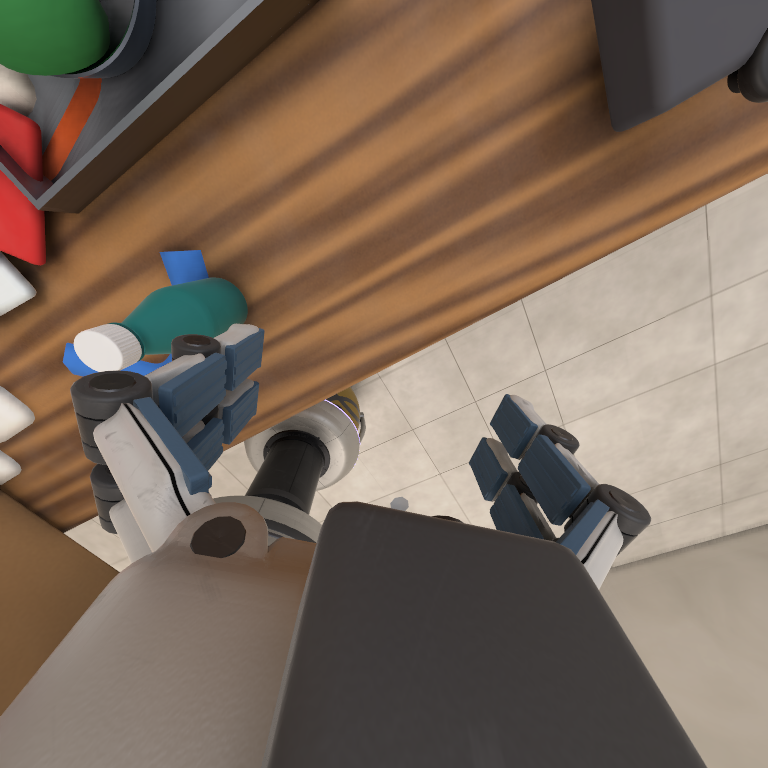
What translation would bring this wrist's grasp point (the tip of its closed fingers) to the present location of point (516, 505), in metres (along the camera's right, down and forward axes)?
(0.058, 0.040, -0.031)

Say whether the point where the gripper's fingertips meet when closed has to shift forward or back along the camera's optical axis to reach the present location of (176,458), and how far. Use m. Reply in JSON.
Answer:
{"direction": "back", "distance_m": 0.091}

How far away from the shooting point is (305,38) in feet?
0.722

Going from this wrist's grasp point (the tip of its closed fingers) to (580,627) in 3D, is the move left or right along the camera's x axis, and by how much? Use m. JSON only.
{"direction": "right", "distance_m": 0.021}

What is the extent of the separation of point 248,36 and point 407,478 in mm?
1437

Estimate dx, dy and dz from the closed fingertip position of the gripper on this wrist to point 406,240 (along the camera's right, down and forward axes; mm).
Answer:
(25, -150, 132)

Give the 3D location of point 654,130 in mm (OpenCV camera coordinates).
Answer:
(229, -214, 243)

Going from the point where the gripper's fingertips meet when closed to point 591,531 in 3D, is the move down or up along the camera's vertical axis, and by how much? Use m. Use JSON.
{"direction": "down", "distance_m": 0.028}

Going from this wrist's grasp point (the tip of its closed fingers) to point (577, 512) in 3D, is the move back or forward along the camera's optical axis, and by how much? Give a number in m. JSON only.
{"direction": "back", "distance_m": 0.053}

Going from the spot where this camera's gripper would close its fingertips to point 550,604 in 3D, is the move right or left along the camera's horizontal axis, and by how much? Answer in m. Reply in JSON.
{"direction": "right", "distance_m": 0.019}

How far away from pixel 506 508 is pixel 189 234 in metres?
0.350

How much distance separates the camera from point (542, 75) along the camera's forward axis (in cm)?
22.9

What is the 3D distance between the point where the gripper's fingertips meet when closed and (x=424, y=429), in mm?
1182

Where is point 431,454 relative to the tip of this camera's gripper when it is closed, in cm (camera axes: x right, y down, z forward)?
(22.8, 32.4, 121.4)

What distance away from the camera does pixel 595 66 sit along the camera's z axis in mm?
226

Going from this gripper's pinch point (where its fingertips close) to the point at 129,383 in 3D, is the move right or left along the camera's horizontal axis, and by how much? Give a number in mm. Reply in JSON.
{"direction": "left", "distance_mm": 61}

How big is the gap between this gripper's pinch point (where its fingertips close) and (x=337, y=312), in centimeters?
19.1

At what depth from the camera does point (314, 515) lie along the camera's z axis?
1553mm

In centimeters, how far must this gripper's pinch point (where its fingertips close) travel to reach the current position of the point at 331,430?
70.2
